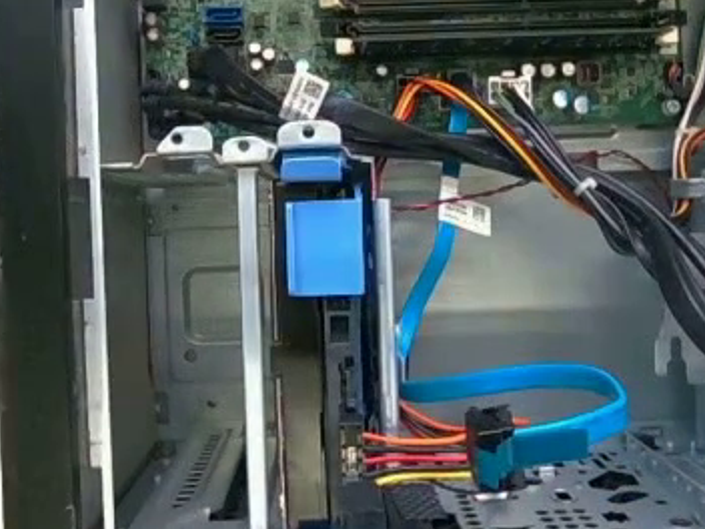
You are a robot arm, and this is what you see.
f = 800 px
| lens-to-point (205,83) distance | 34.4 centimeters |
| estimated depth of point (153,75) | 34.6 centimeters |
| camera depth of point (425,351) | 38.3 centimeters |
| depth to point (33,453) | 20.3 centimeters |
